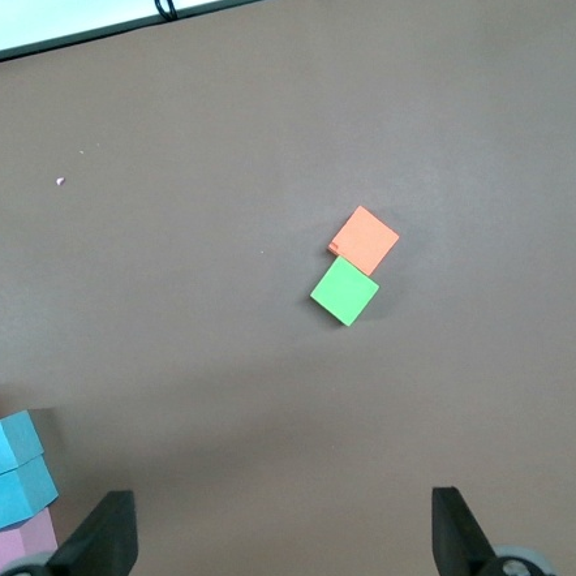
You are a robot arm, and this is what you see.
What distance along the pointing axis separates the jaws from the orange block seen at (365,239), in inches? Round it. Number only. 17
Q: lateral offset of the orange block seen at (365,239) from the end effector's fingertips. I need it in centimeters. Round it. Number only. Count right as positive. 7
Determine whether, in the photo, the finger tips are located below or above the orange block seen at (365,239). below
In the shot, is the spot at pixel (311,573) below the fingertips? yes
